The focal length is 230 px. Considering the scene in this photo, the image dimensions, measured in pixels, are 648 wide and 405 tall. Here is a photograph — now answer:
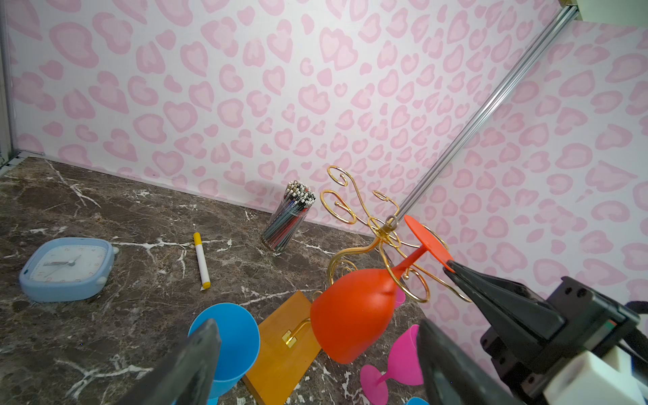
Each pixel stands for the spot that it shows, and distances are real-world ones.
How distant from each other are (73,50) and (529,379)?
0.813m

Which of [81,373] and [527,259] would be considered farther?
[527,259]

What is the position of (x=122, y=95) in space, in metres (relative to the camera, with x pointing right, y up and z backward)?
(-0.431, 0.225, -0.507)

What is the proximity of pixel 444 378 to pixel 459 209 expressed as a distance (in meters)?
0.933

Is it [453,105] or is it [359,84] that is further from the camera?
[453,105]

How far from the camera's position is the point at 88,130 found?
52.4cm

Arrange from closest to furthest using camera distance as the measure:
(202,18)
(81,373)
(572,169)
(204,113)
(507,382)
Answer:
1. (507,382)
2. (81,373)
3. (202,18)
4. (204,113)
5. (572,169)

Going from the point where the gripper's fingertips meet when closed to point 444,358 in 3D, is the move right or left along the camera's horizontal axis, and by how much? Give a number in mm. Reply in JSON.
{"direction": "right", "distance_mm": 43}

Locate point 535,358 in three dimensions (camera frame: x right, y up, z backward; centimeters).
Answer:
(16.8, -11.1, -17.3)

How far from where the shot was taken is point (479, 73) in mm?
761

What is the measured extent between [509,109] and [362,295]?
918 millimetres

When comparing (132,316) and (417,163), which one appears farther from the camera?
(417,163)

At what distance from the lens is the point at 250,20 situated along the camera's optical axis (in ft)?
1.662

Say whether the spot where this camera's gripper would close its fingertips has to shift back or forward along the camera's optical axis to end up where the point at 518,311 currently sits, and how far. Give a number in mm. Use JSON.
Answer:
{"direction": "forward", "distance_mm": 88}

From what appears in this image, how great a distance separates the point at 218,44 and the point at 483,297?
0.634 metres

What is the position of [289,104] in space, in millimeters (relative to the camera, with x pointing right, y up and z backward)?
(-72, 257, -636)

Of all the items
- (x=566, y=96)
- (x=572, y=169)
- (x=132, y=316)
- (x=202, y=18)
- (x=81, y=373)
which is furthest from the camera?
(x=566, y=96)

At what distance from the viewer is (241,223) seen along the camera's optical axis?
0.668 m

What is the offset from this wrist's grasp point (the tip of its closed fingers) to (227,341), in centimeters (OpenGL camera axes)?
(-12.2, -13.1, -22.3)

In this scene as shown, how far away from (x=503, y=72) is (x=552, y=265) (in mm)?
607

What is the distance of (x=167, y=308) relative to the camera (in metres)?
0.409

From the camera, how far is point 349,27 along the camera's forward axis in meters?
0.577

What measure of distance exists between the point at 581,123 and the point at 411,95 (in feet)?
1.529

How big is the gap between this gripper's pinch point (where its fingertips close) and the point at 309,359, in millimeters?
434

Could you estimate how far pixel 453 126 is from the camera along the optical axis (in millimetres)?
857

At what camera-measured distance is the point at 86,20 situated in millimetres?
427

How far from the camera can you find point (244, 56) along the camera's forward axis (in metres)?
0.540
